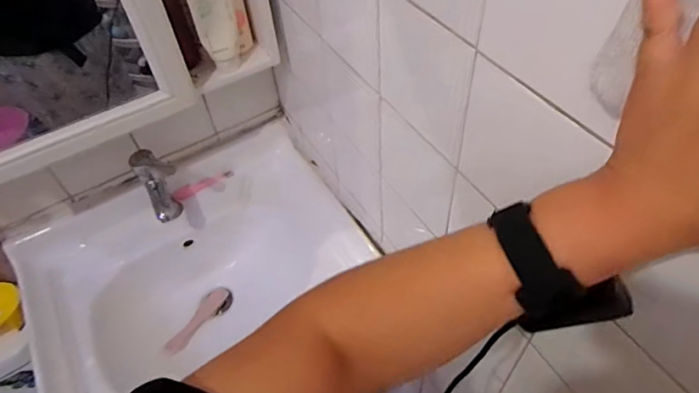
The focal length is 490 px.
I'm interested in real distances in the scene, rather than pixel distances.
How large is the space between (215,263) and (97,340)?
11.06 inches

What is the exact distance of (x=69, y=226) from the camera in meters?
0.992

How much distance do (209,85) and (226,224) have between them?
1.179ft

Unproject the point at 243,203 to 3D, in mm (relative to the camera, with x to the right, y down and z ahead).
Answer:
(-243, 16, 1105)

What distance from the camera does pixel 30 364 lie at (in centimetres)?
95.7

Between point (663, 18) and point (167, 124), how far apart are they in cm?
91.4

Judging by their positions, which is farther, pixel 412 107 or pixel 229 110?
pixel 229 110

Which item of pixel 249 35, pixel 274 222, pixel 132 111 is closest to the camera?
pixel 132 111

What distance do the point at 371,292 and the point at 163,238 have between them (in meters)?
0.803

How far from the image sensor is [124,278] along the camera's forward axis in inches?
39.62

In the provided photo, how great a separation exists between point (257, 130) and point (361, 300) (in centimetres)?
83.1

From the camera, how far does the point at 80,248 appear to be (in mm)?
973

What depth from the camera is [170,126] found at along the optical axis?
0.995 metres

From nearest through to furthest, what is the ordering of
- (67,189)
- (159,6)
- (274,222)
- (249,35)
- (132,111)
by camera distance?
(159,6)
(132,111)
(249,35)
(67,189)
(274,222)

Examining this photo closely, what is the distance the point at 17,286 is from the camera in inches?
37.38

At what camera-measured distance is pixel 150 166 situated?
94.3cm

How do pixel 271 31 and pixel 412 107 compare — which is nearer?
pixel 412 107

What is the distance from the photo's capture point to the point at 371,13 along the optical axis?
1.804 ft

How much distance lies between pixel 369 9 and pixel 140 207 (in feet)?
2.269

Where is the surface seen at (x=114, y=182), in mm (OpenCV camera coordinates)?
(-497, -30, 1014)

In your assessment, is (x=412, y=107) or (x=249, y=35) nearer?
(x=412, y=107)

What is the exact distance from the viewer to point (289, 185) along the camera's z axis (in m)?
1.118

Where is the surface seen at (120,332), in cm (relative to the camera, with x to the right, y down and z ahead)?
(-48.5, 28.6, 101.9)
